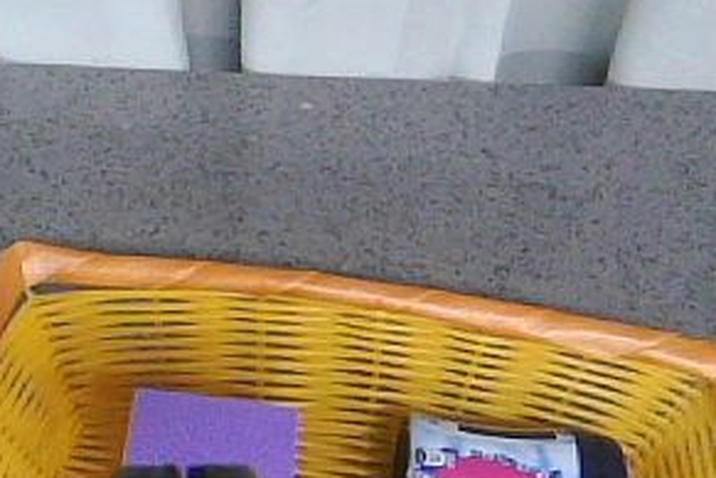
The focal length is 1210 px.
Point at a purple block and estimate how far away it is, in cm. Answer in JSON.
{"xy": [180, 429], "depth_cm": 42.7}
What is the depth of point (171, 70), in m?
0.612
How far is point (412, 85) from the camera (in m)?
0.601
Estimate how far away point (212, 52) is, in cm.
62.5
